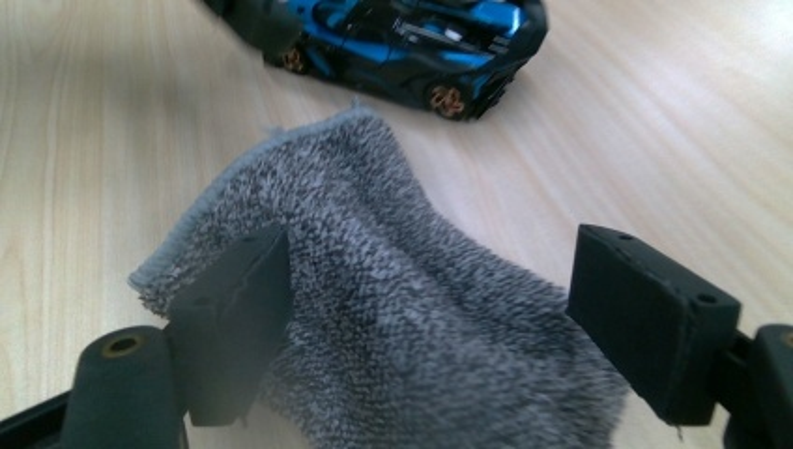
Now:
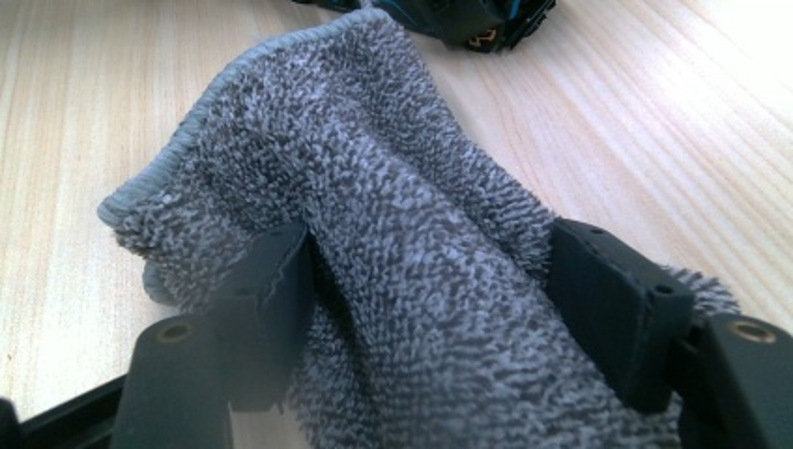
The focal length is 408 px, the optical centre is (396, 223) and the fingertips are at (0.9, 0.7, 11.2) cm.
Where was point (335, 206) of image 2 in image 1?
[328, 273]
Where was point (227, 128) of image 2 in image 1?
[242, 202]
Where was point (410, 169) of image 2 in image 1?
[386, 245]
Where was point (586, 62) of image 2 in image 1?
[541, 129]
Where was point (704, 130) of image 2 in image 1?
[635, 190]
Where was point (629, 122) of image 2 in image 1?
[575, 184]
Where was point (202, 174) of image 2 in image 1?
[213, 236]
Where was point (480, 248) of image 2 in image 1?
[436, 308]
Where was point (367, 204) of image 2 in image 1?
[352, 274]
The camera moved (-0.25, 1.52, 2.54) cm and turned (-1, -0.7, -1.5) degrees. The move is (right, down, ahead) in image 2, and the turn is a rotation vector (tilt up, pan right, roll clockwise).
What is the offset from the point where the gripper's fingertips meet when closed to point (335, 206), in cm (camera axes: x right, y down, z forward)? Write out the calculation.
In image 1: (328, 273)
Lens distortion: small
With the camera's turn undone = (328, 273) rotated by (1, 0.7, 1.5) degrees = (332, 264)
Disparity in y = 264 − 206 = 58 px
Pixels from centre = 264 − 223 = 41 px
Depth = (focal length × move down − pixels from centre × move ahead) ÷ disparity = (408 × 1.52 − 41 × 2.54) ÷ 58 = (620.16 − 104.14) ÷ 58 = 516.02 ÷ 58 = 8.9 cm
Right of the camera = (x − centre x) × depth ÷ focal length = (335 − 396) × 8.9 ÷ 408 = -1.3 cm
Down from the camera = (y − centre y) × depth ÷ focal length = (206 − 223) × 8.9 ÷ 408 = -0.4 cm
From the fingertips = (right, down, depth) − fingertips = (-1.3, -0.4, 8.9) − (0.9, 0.7, 11.2) = (-2.2, -1.1, -2.3) cm
Between the fingers? maybe
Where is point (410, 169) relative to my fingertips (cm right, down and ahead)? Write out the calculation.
In image 1: (386, 245)
Lens distortion: small
With the camera's turn undone = (386, 245) rotated by (1, 0.7, 1.5) degrees = (391, 238)
Disparity in y = 238 − 169 = 69 px
Pixels from centre = 238 − 223 = 15 px
Depth = (focal length × move down − pixels from centre × move ahead) ÷ disparity = (408 × 1.52 − 15 × 2.54) ÷ 69 = (620.16 − 38.1) ÷ 69 = 582.06 ÷ 69 = 8.4 cm
Right of the camera = (x − centre x) × depth ÷ focal length = (410 − 396) × 8.4 ÷ 408 = 0.3 cm
Down from the camera = (y − centre y) × depth ÷ focal length = (169 − 223) × 8.4 ÷ 408 = -1.1 cm
From the fingertips = (right, down, depth) − fingertips = (0.3, -1.1, 8.4) − (0.9, 0.7, 11.2) = (-0.6, -1.8, -2.8) cm
Between the fingers? no
